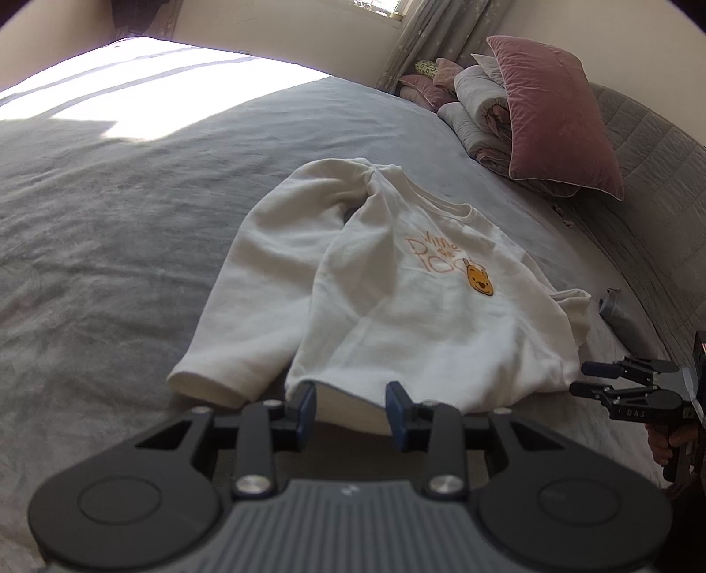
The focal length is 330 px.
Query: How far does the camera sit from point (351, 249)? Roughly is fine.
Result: 31 cm
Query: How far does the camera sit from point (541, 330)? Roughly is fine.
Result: 39 cm
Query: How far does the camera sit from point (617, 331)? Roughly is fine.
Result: 55 cm
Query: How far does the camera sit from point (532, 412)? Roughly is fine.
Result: 30 cm
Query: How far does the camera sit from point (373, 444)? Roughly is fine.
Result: 22 cm
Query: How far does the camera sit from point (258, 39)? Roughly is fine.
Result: 169 cm
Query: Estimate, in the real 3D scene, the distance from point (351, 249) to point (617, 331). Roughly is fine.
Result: 65 cm
